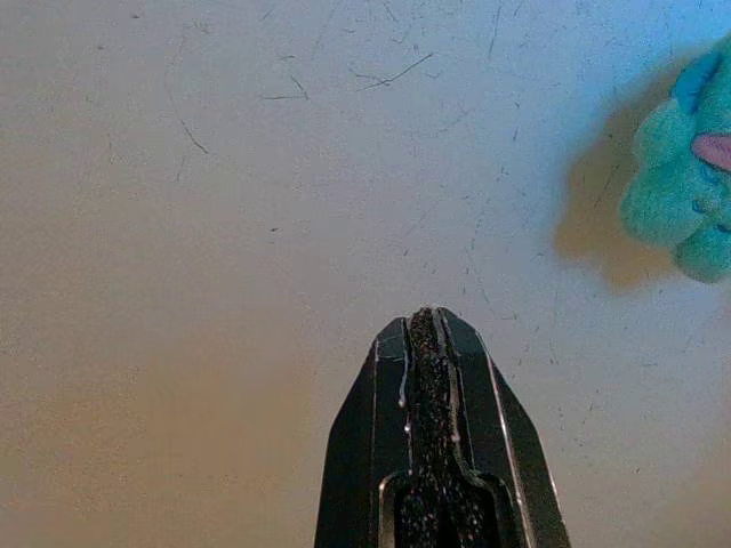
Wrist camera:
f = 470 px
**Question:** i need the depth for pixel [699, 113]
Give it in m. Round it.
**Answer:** Around 0.17 m.

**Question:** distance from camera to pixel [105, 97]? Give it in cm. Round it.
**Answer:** Around 18 cm.

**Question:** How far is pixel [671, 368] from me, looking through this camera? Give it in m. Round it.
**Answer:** Around 0.25 m.

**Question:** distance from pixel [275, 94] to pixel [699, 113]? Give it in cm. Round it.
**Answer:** Around 16 cm.

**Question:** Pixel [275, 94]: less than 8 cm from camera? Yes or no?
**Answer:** No.

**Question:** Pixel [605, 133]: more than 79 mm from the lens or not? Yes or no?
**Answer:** Yes.

